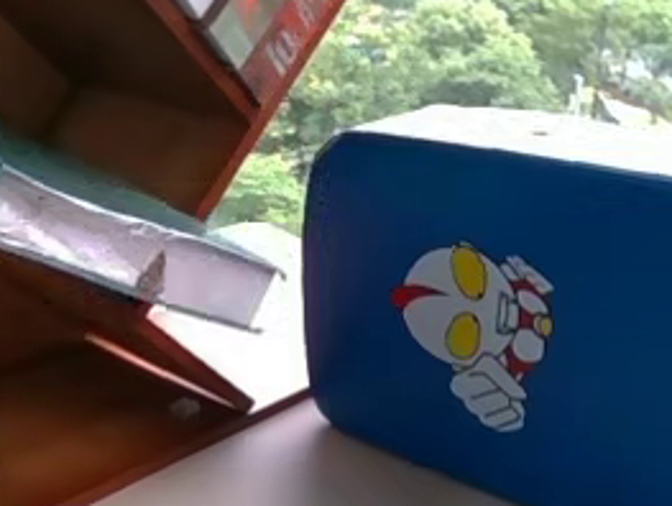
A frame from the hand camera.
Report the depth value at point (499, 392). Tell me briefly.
From where the picture was taken, point (499, 392) is about 43.6 centimetres away.
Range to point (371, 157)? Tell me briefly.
Point (371, 157) lies at roughly 46.7 centimetres from the camera.
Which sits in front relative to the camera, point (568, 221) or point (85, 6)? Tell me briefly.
Of point (568, 221) and point (85, 6), the lower depth value goes to point (568, 221).
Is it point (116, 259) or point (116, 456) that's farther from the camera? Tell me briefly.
Between point (116, 259) and point (116, 456), the one lying at greater depth is point (116, 456).
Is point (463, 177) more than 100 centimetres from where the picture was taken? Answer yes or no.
No.
